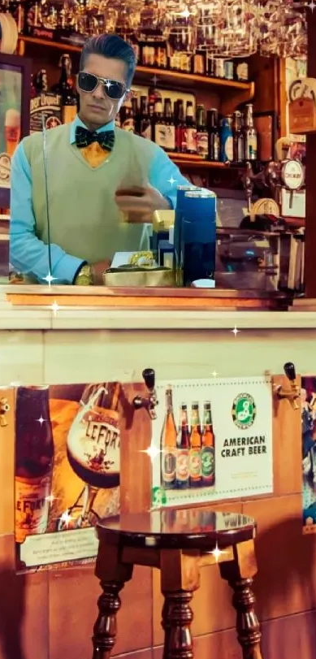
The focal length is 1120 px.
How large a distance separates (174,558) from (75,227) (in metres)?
1.81

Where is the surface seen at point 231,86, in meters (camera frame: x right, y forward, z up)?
(0.40, 6.10, 1.32)

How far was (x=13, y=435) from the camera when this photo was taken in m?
2.37

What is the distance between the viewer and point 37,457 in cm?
242

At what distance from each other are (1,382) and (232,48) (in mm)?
2898

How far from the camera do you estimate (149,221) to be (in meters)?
3.52

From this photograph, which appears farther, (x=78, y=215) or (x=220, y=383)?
(x=78, y=215)

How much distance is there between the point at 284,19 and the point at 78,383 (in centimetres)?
274

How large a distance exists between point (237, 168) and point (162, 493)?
361cm

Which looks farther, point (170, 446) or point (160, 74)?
point (160, 74)

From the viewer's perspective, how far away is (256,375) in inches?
113

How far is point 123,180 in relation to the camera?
12.2 ft

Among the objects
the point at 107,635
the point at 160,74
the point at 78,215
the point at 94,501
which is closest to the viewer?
the point at 107,635

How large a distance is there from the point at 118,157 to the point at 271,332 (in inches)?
44.7

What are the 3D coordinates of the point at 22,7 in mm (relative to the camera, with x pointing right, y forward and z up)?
(-622, 5148, 1476)

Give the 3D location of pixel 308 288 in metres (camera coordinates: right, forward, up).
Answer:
(0.44, 3.29, 0.12)

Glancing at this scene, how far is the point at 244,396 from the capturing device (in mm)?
2832

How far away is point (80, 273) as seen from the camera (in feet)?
11.0

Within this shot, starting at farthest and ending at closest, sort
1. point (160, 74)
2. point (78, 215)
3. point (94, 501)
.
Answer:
point (160, 74) > point (78, 215) > point (94, 501)

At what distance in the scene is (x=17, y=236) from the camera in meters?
3.37

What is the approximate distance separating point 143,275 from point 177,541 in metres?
1.08

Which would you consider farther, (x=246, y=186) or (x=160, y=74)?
(x=160, y=74)

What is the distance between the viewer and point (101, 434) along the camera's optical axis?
2545 mm
